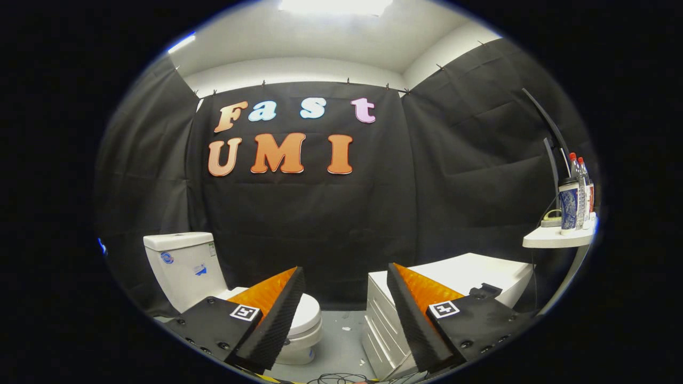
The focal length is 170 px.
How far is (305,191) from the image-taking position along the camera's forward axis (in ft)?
3.848

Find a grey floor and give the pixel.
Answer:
[342, 342]

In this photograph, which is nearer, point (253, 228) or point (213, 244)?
point (213, 244)

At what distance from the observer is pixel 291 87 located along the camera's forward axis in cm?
122.0

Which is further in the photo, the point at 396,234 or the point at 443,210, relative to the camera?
the point at 396,234

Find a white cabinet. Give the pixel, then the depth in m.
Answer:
[464, 277], 0.437 m

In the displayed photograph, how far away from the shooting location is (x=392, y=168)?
4.089ft

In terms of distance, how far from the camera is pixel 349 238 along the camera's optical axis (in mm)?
1186

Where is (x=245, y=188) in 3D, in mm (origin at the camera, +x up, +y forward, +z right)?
(92, 1115, -733)

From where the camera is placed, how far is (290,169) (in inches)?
45.92

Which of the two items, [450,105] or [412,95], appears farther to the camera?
[412,95]

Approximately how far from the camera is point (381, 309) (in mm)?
438

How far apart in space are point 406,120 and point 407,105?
0.189 metres

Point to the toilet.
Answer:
(235,287)

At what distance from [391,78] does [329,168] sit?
6.494ft

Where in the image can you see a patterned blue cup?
[569,205]

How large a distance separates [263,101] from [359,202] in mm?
1302

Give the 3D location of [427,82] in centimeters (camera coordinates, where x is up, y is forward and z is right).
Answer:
(114.8, 104.3, 69.1)

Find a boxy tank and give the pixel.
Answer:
(184, 266)

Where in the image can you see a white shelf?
(555, 240)

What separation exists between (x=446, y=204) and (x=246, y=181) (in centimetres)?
141.0

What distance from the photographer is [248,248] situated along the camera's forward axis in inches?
43.35

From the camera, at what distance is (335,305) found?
1.125 metres
